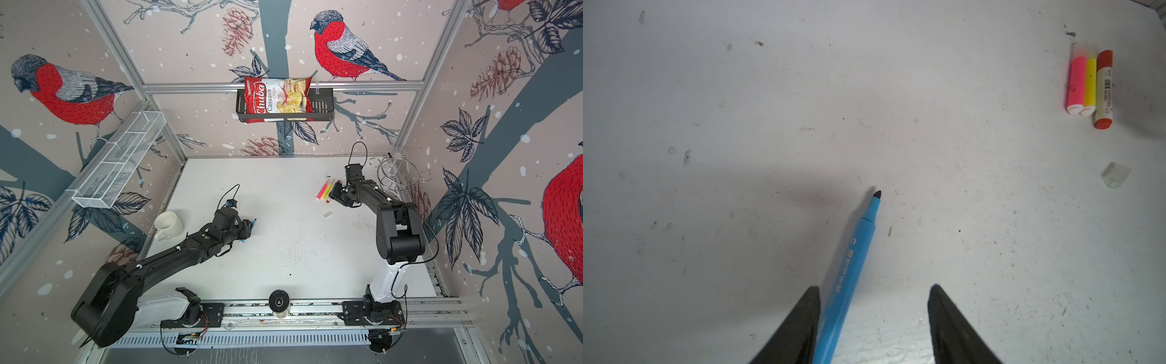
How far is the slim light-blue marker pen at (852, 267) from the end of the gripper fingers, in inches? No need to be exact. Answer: 2
